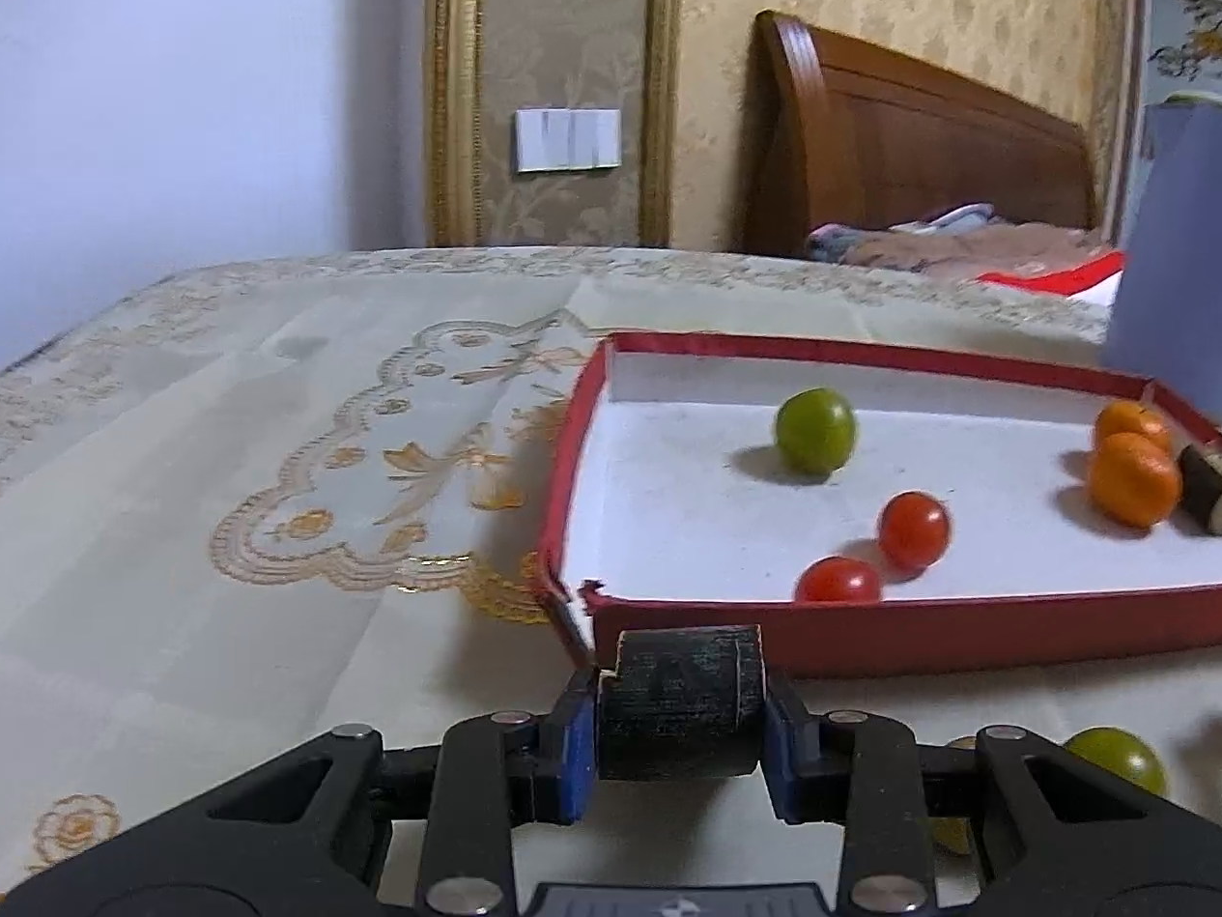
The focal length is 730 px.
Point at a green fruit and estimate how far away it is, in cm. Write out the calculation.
Pixel: (816, 422)
Opposite edges: (815, 387), (815, 475)
Size in the image = 475 - 387 = 88 px
Real size ≈ 3.6 cm
Depth = focal length · real size / size in the image = 730 · 3.6 / 88 = 29.9 cm
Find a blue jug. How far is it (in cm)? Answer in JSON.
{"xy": [1207, 309], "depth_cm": 38.8}
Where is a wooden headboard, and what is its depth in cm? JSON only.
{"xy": [880, 139], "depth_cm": 128.3}
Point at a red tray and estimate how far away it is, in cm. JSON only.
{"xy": [676, 518], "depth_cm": 26.3}
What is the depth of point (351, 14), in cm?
70.7
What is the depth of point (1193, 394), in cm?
41.1
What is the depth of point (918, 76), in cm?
133.8
